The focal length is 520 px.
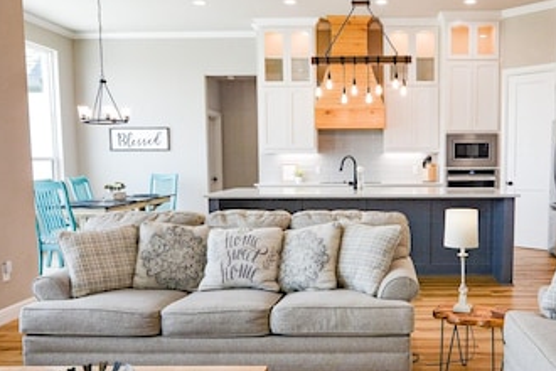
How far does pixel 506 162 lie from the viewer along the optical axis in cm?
656

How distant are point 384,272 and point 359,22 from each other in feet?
16.6

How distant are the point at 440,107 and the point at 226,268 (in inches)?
197

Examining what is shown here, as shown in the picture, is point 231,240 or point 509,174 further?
point 509,174

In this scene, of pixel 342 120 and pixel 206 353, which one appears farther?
pixel 342 120

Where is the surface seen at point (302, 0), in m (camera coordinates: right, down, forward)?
(0.34, -2.25, 6.58)

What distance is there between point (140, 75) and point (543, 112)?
5.86 metres

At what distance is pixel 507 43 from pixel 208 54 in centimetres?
441

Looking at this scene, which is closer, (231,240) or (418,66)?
(231,240)

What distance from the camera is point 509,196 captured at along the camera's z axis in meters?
4.61

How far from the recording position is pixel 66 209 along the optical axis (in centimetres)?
593

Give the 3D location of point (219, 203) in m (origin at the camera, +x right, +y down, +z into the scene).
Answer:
(-0.53, 0.18, 5.25)

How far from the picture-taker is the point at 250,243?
3.09 m

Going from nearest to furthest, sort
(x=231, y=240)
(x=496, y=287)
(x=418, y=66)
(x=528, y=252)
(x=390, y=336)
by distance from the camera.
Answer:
(x=390, y=336) < (x=231, y=240) < (x=496, y=287) < (x=528, y=252) < (x=418, y=66)

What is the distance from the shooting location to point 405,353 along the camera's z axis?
262 cm

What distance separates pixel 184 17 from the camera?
7564mm

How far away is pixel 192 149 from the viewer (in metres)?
8.38

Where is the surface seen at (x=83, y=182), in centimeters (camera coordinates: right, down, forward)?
(-255, -2, 770)

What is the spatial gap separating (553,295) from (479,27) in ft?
17.5

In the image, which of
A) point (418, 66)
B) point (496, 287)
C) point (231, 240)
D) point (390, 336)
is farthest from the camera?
point (418, 66)

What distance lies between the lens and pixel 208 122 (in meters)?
8.43

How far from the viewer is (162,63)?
847 cm

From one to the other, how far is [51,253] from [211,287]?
3.20 meters
